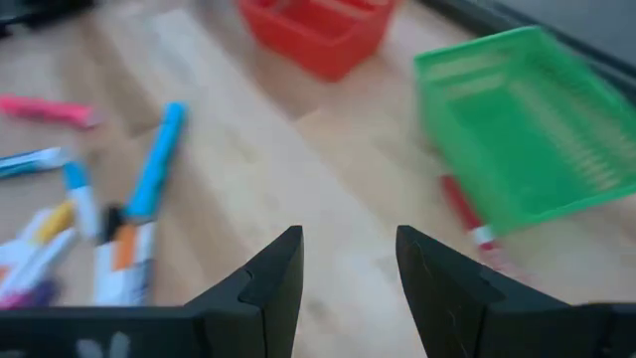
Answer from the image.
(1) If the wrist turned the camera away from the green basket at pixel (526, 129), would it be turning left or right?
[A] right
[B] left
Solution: B
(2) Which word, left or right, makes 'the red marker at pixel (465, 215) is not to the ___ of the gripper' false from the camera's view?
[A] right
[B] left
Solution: A
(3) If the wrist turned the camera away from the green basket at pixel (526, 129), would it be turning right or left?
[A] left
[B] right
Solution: A
